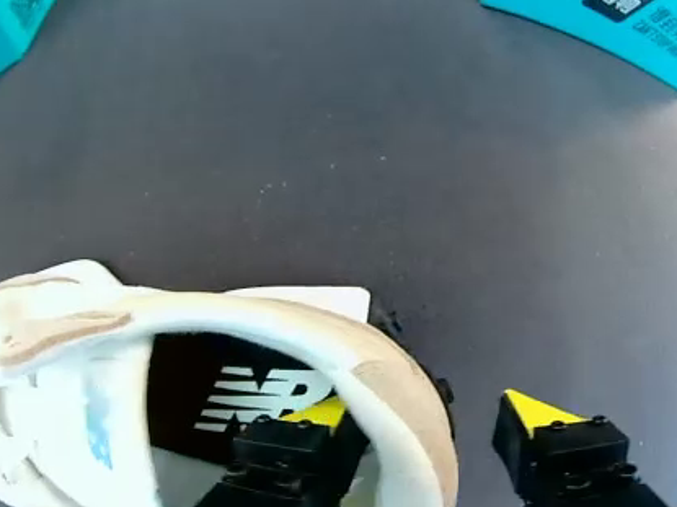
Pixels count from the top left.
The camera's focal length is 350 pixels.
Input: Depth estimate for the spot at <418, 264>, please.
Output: About 18.0 cm.
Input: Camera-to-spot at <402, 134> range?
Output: About 18.7 cm.
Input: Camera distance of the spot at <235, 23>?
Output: About 18.5 cm.
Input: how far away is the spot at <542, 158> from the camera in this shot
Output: About 19.8 cm.
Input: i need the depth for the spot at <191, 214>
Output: About 17.1 cm.
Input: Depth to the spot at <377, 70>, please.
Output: About 19.1 cm.
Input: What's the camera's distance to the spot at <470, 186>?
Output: About 18.9 cm.
